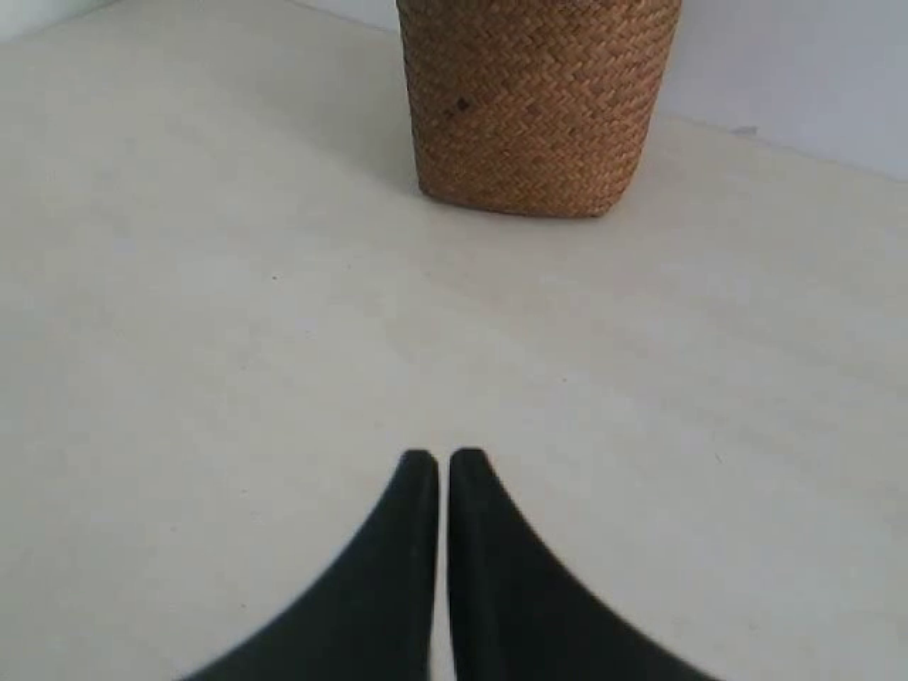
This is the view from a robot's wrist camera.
how far is the basket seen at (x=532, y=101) off the gripper line vertically in the hand cam
Tell me briefly.

Roughly 0.037 meters up.

The basket — depth? Tell me briefly.

0.499 meters or so.

left or right for the basket
Tell me briefly.

Should be right.

